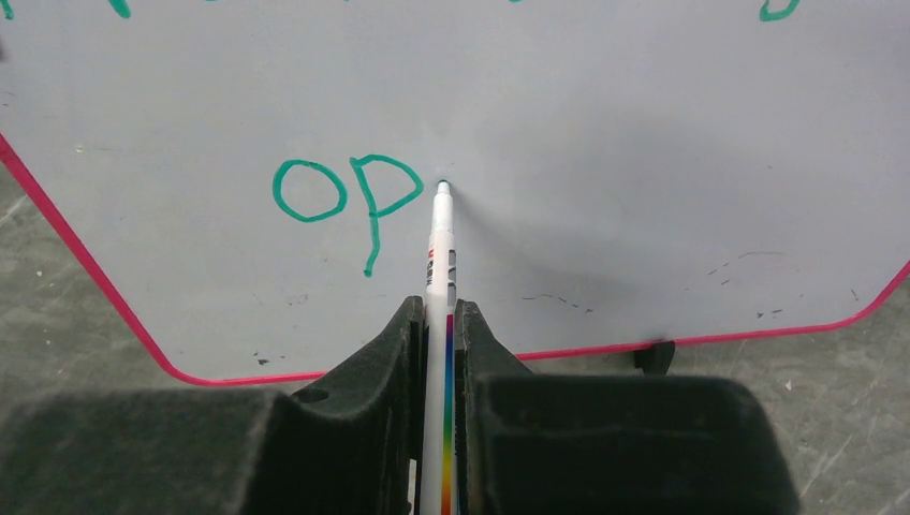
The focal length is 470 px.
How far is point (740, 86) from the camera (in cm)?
18.0
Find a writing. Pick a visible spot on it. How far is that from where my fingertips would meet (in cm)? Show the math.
Where the fingertips would meet: at (445, 314), depth: about 14.9 cm
Writing: at (358, 161), depth: about 18.7 cm
Ahead = object depth - fingertip depth = 18.7 - 14.9 = 3.8 cm
Right of the fingertips: about -3.6 cm
Down from the fingertips: about -5.6 cm
Total distance = sqrt(ahead^2 + right^2 + down^2) = sqrt(3.8^2 + (-3.6)^2 + (-5.6)^2) = 7.7 cm
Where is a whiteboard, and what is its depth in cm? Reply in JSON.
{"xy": [664, 142], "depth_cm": 19.4}
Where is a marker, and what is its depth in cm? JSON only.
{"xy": [437, 477], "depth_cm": 10.2}
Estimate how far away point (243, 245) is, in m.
0.208
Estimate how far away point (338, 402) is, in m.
0.074
